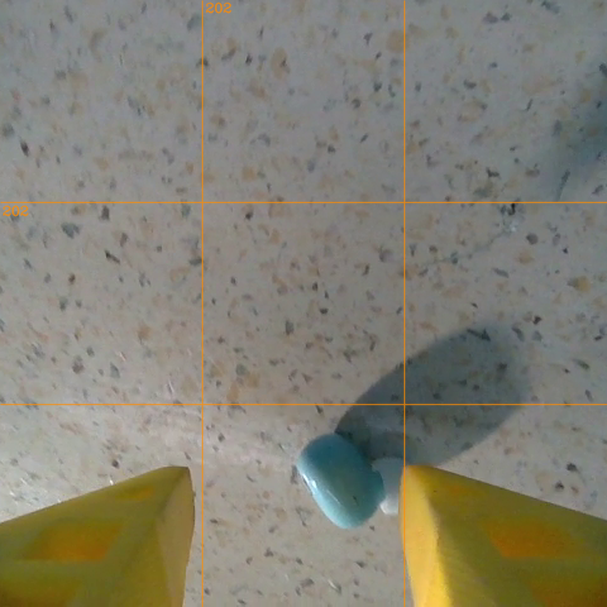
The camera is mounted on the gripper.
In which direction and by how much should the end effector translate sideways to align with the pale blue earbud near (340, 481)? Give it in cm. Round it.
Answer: 1 right
